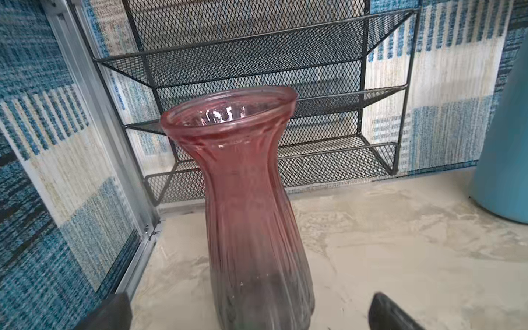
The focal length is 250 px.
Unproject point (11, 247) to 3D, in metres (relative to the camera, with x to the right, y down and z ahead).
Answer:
(-0.256, 0.079, 0.232)

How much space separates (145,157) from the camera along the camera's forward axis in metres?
0.434

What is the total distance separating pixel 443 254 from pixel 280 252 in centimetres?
22.6

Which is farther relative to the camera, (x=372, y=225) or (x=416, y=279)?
(x=372, y=225)

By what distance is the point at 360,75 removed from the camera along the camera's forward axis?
408 mm

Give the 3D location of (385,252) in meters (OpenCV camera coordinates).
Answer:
(0.150, 0.102, 0.321)

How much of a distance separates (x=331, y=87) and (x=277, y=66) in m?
0.098

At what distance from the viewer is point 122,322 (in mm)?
83

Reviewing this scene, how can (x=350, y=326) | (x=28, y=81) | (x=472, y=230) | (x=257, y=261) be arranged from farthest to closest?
(x=472, y=230), (x=28, y=81), (x=350, y=326), (x=257, y=261)

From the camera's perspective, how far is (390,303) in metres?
0.090

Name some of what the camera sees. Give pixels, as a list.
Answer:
- pink glass vase [243, 197]

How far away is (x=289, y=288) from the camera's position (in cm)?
21.6

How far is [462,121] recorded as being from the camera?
0.460m

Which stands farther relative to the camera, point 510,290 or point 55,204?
point 55,204

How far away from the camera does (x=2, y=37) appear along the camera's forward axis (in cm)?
25.1

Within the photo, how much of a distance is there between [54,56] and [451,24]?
0.582 m

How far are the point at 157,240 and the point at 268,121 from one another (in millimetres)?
339

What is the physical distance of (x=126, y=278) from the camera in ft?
1.285
